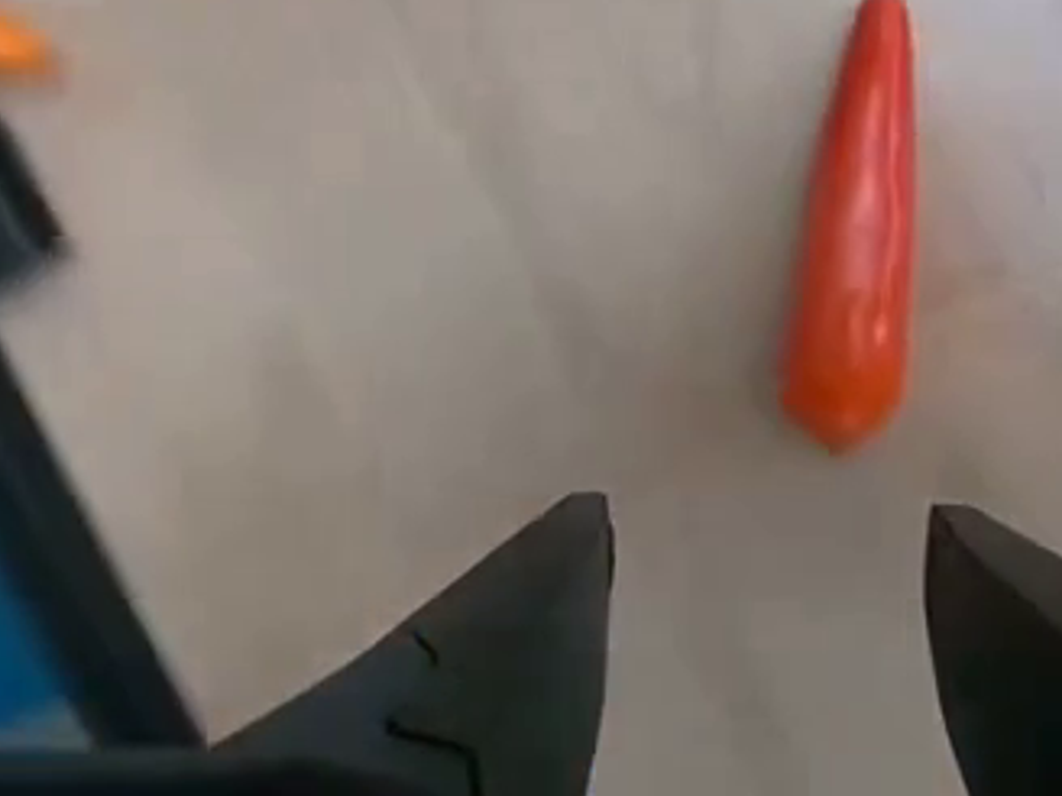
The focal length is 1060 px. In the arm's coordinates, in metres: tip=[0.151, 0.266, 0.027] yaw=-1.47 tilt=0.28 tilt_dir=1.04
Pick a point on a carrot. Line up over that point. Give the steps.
Carrot: pixel (849, 321)
Spot straight below the gripper: (814, 458)
Offset right in the picture ≈ 0.005 m
Offset up in the picture ≈ 0.020 m
Picture right, in the arm's axes = (cos(yaw), sin(yaw)) = (cos(-1.47), sin(-1.47)) = (0.101, -0.995)
Picture up, in the arm's axes = (-sin(yaw), cos(yaw)) = (0.995, 0.101)
Move = offset right · picture right + offset up · picture up = 0.005 · (0.101, -0.995) + 0.020 · (0.995, 0.101) = (0.020, -0.003) m
Target = tip + move = (0.151, 0.266) + (0.020, -0.003) = (0.171, 0.263) m
Distance to move = √(0.020² + (-0.003)²) = 0.02022 m
Already lined up (within 0.02 m)? 0.02022 ≥ 0.02, so no
